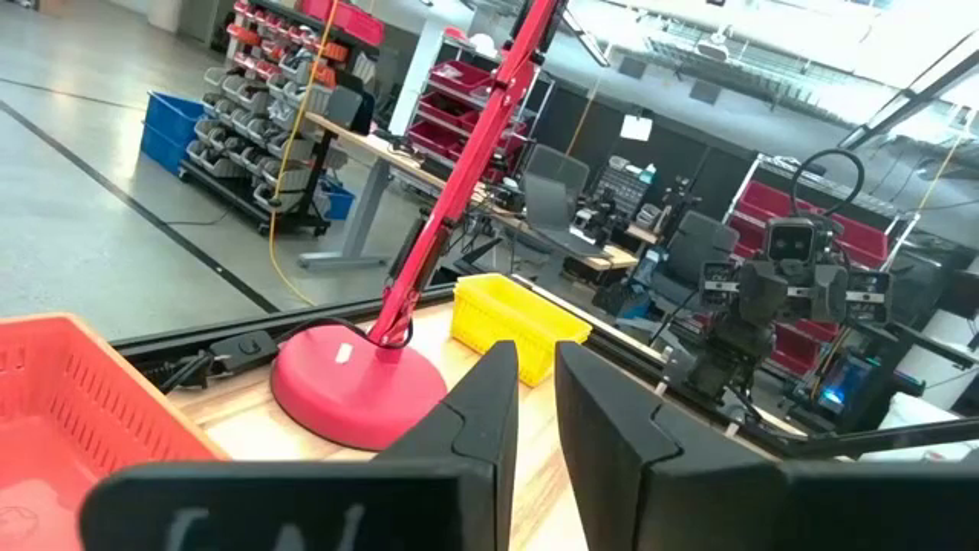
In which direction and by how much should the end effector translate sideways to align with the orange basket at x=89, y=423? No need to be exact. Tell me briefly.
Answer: Approximately 217 mm left.
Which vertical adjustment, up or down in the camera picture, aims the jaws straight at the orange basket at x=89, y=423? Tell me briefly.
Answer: Should be down.
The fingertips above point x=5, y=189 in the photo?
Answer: No.
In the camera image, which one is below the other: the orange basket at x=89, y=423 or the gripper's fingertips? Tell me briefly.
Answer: The orange basket at x=89, y=423 appears below the gripper's fingertips in the camera image.
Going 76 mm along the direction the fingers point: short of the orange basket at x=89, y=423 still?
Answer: yes
